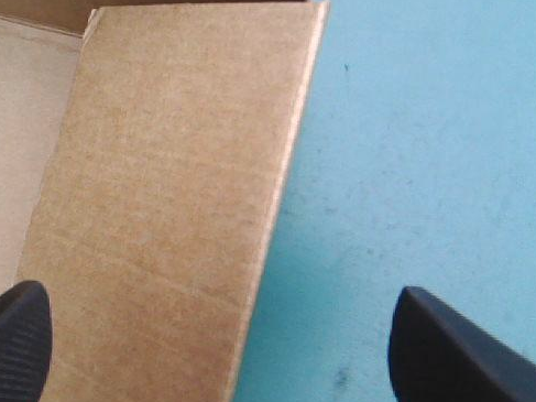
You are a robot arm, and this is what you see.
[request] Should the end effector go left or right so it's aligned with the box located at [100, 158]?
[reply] left
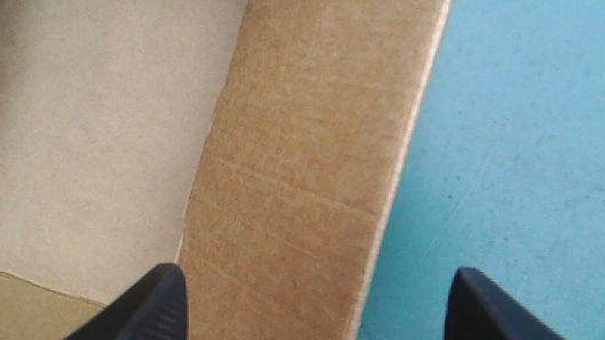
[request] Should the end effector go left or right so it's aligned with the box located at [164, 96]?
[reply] left
